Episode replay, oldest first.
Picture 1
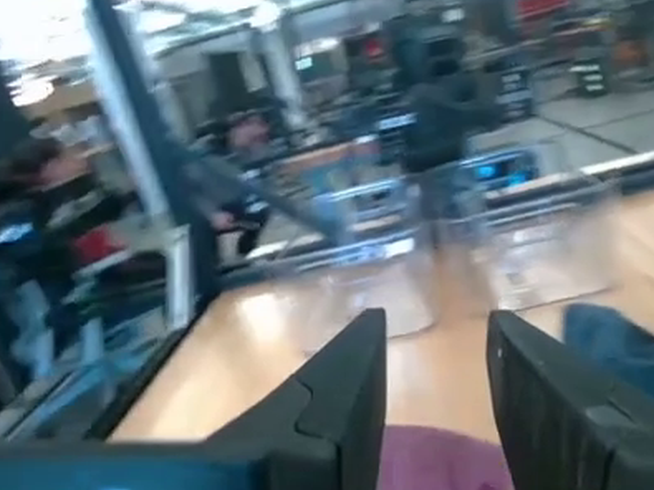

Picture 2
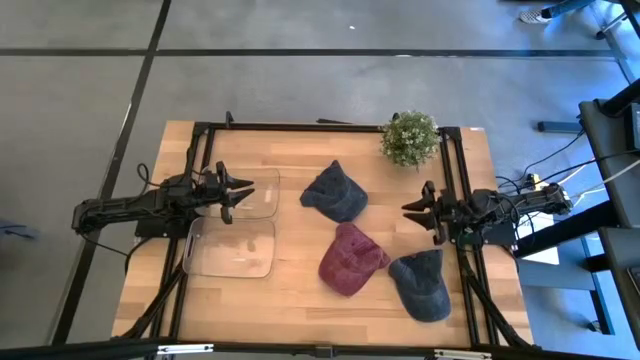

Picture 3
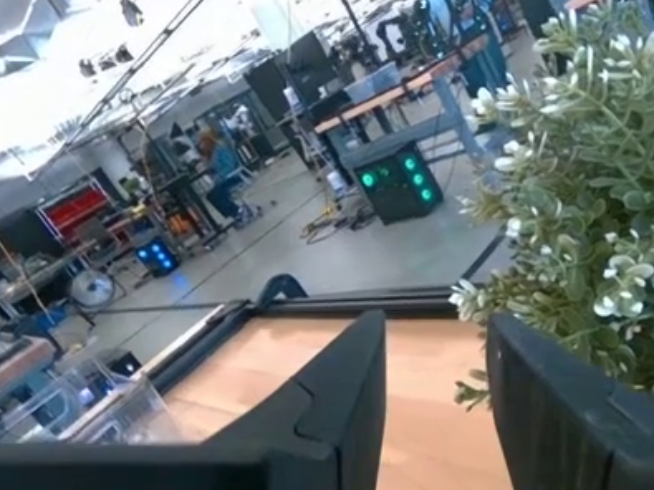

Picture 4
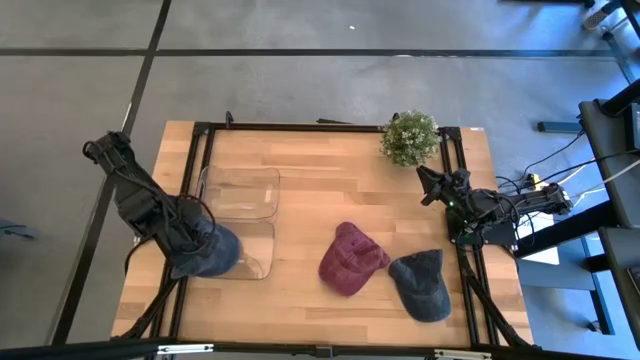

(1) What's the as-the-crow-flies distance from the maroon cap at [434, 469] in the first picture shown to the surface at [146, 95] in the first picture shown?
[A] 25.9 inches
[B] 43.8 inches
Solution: A
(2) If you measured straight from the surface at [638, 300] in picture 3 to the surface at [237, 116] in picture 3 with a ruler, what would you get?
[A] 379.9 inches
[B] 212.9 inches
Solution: B
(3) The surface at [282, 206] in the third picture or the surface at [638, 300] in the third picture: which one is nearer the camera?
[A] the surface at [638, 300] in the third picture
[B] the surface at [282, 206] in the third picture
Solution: A
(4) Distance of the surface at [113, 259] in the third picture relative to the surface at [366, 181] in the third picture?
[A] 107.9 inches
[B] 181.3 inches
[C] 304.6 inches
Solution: A
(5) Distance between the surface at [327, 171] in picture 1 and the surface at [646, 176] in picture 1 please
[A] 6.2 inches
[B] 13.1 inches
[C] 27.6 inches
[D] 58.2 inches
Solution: D
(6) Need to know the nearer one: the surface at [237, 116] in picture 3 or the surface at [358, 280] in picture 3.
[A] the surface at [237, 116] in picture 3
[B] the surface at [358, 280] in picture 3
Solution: B
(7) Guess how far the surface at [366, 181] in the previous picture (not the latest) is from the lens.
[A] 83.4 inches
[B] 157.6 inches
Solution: B
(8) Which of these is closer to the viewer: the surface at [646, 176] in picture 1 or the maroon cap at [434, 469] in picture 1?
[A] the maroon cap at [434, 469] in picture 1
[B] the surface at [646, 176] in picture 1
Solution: A
